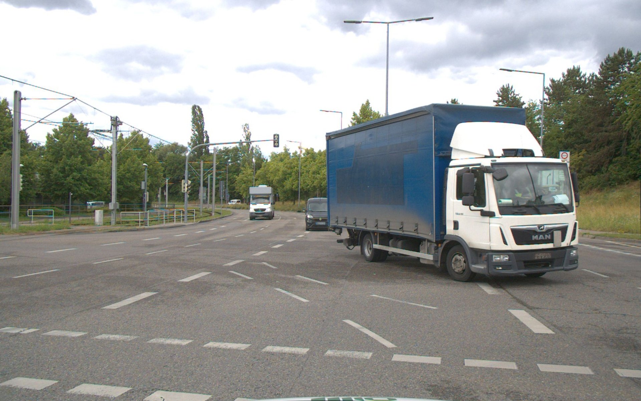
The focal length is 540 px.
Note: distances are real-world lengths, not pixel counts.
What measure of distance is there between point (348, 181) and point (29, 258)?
33.1ft

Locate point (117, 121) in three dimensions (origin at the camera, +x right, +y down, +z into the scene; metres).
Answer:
(-16.60, -5.76, 42.88)

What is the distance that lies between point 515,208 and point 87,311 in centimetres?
797

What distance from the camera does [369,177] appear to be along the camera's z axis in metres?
14.7

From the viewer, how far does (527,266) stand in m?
10.8

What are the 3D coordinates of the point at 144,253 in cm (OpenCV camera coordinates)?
(-607, 180, 1805)

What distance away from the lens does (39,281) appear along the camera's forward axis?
11339 millimetres

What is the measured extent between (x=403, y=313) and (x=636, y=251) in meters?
14.2

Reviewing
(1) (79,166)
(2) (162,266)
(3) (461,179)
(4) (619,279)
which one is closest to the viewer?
(3) (461,179)

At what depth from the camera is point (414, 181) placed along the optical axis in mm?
12496

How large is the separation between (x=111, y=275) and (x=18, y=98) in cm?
2235

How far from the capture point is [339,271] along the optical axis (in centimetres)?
1305

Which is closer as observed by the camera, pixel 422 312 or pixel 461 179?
pixel 422 312

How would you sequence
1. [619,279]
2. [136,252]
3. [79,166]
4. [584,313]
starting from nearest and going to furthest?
[584,313], [619,279], [136,252], [79,166]

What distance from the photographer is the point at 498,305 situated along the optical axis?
8554mm

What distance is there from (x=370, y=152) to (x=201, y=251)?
7767 millimetres

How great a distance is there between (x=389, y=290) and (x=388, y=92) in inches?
853

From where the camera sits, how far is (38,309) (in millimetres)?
8130

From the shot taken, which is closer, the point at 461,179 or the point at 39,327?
the point at 39,327

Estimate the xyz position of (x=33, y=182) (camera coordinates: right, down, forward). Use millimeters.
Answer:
(-30493, -1453, 56220)

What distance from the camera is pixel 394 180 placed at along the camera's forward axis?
1332 centimetres

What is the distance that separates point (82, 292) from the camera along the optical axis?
985 cm
